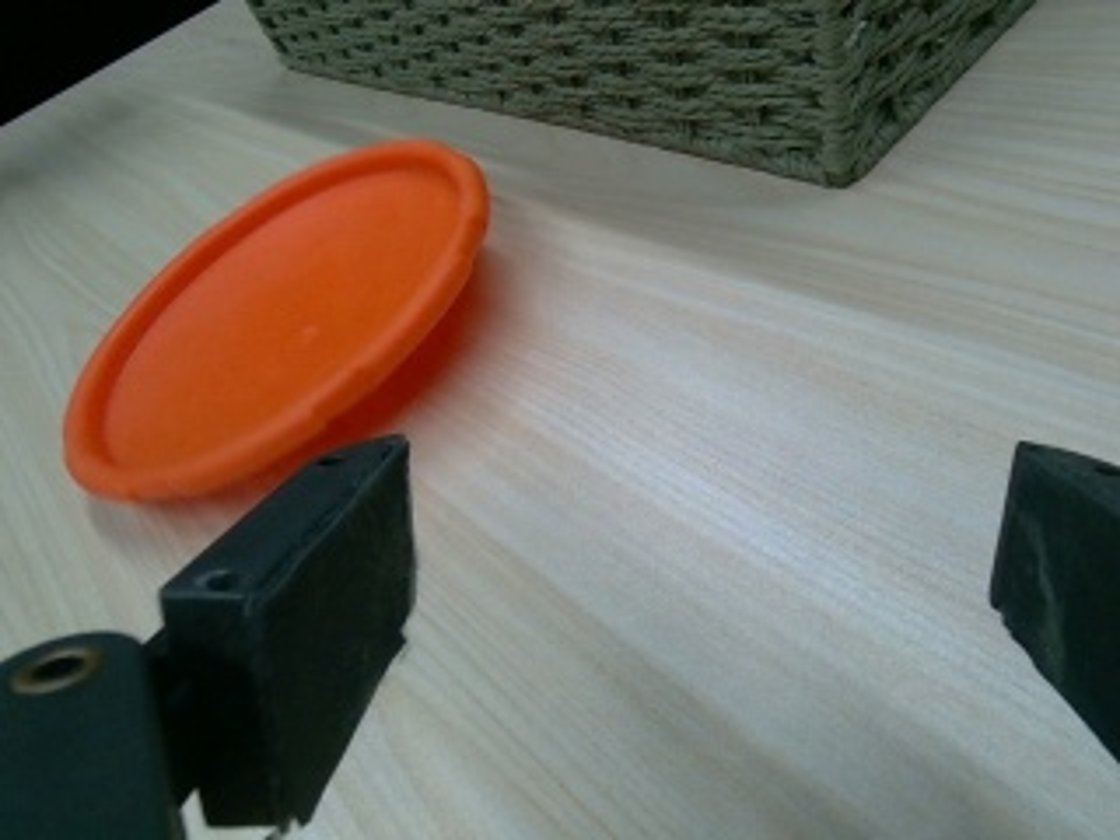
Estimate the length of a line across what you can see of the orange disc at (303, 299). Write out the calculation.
Real size ≈ 14.8 cm
Edges: (81, 485), (468, 162)
Size in pixels = √((468 - 81)² + (485 - 162)²) = 504 px
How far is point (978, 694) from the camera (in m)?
0.128
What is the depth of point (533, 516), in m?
0.179
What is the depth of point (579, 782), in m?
0.137
